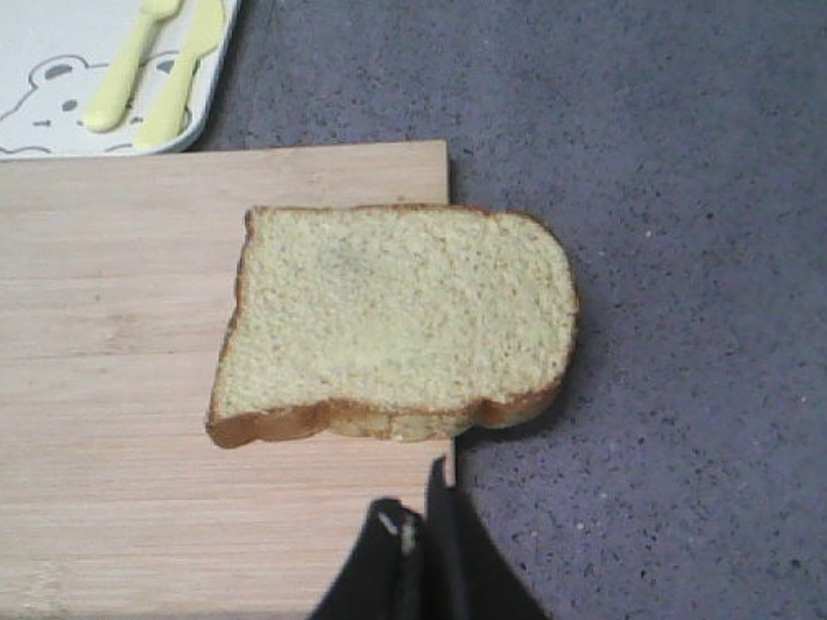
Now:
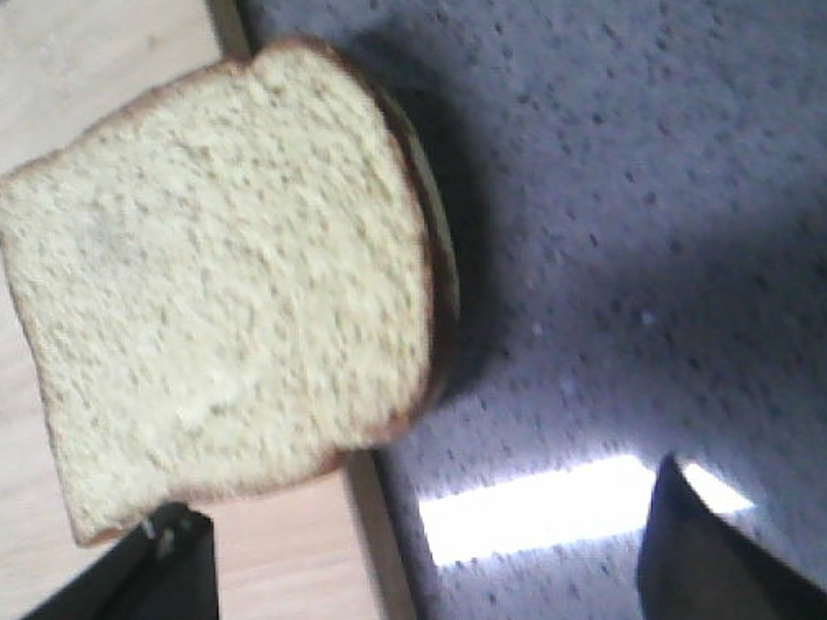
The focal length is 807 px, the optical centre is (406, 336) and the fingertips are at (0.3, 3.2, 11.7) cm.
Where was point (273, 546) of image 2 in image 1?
[371, 478]
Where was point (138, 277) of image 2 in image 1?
[362, 280]
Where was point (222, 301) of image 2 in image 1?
[425, 307]
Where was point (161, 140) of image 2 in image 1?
[415, 226]
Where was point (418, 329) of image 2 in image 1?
[561, 355]
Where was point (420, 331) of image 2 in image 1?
[562, 356]
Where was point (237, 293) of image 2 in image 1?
[438, 306]
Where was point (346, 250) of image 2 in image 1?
[525, 307]
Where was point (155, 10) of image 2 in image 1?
[410, 187]
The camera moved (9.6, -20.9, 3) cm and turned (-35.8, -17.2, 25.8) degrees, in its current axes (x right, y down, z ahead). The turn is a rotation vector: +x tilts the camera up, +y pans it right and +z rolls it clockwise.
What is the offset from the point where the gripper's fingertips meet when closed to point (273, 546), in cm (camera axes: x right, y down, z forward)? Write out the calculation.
In image 1: (371, 478)
Lens distortion: small
With the camera's turn undone = (371, 478) rotated by (35.8, 17.2, -25.8) degrees = (574, -105)
Shift in y = -105 - 546 = -651 px
Pixels from centre = -105 - 336 = -441 px
Depth = (focal length * move down - pixels from centre * move ahead) / shift = (807 * (-20.9) - (-441) * 3) / (-651) = (-16866.3 - (-1323)) / (-651) = -15543.3 / (-651) = 23.9 cm
Right of the camera = (x - centre x) * depth / focal length = (273 - 406) * 23.9 / 807 = -3.9 cm
Down from the camera = (y - centre y) * depth / focal length = (546 - 336) * 23.9 / 807 = 6.2 cm
Offset = (right, down, depth) - fingertips = (-3.9, 6.2, 23.9) - (0.3, 3.2, 11.7) = (-4.2, 3.0, 12.2) cm
Between the fingers? no
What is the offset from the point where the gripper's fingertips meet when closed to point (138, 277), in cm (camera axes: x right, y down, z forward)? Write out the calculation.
In image 1: (362, 280)
Lens distortion: small
With the camera's turn undone = (362, 280) rotated by (35.8, 17.2, -25.8) degrees = (463, -357)
Shift in y = -357 - 277 = -634 px
Pixels from centre = -357 - 336 = -693 px
Depth = (focal length * move down - pixels from centre * move ahead) / shift = (807 * (-20.9) - (-693) * 3) / (-634) = (-16866.3 - (-2079)) / (-634) = -14787.3 / (-634) = 23.3 cm
Right of the camera = (x - centre x) * depth / focal length = (138 - 406) * 23.3 / 807 = -7.7 cm
Down from the camera = (y - centre y) * depth / focal length = (277 - 336) * 23.3 / 807 = -1.7 cm
Offset = (right, down, depth) - fingertips = (-7.7, -1.7, 23.3) - (0.3, 3.2, 11.7) = (-8.0, -4.9, 11.6) cm
Between the fingers? no
